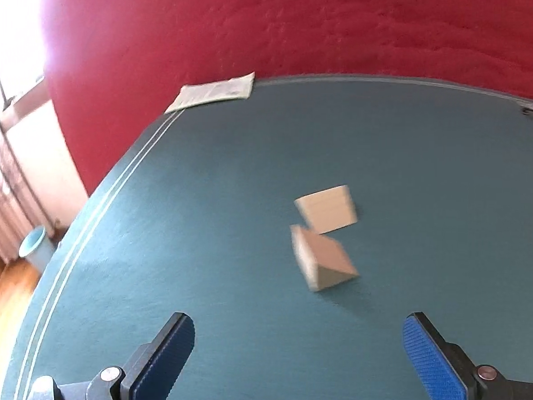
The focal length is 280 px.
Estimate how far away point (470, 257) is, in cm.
16.3
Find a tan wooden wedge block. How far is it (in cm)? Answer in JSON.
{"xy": [324, 261], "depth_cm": 14.6}
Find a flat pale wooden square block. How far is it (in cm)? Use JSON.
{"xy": [329, 209], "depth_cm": 18.8}
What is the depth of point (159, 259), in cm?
18.3
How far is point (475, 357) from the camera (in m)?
0.12
